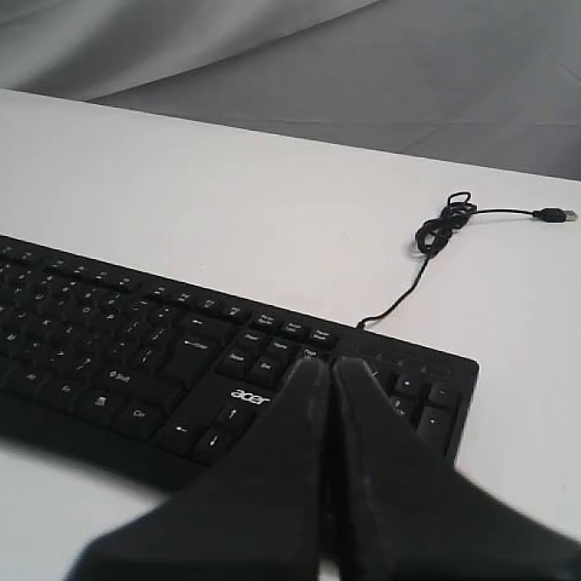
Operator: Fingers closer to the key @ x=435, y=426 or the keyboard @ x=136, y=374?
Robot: Of the keyboard @ x=136, y=374 and the key @ x=435, y=426, the manipulator's fingertips sit nearer to the key.
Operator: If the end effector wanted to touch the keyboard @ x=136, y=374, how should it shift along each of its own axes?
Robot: Measured from the fingertips in the gripper's own frame, the keyboard @ x=136, y=374 lies 10.6 cm to the left, 10.3 cm down and 20.0 cm forward.
